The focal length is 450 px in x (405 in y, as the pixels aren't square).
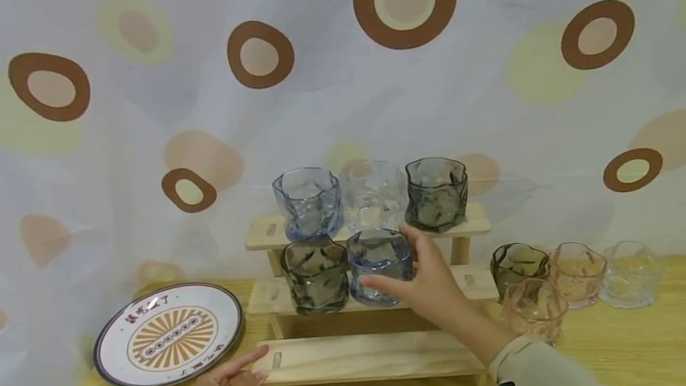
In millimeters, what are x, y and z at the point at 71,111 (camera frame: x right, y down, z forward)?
(-277, -90, 494)

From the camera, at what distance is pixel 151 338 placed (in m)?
0.634

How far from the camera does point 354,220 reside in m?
0.544

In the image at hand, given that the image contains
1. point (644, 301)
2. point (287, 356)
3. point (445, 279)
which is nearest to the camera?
point (445, 279)

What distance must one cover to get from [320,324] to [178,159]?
0.296 meters

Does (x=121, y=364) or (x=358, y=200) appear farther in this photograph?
(x=121, y=364)

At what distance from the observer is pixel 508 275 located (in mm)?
616

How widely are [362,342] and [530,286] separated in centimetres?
24.1

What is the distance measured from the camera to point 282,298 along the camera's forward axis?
53.5 centimetres

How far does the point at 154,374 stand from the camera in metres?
0.567

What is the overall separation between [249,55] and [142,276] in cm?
43.7

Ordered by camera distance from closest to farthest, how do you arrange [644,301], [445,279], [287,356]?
[445,279] < [287,356] < [644,301]

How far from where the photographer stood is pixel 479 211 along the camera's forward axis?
1.813 ft

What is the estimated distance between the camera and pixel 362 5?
471mm

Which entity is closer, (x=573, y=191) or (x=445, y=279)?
(x=445, y=279)

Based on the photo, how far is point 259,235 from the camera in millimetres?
567

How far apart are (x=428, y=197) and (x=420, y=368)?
0.726ft

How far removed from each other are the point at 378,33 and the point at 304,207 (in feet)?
0.734

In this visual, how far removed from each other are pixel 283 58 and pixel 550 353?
41.3 centimetres

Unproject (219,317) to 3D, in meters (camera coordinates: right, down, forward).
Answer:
(-0.178, 0.200, 0.644)

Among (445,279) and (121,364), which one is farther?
(121,364)

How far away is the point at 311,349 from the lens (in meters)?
0.529

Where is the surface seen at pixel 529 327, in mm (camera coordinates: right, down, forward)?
(229, 183, 522)
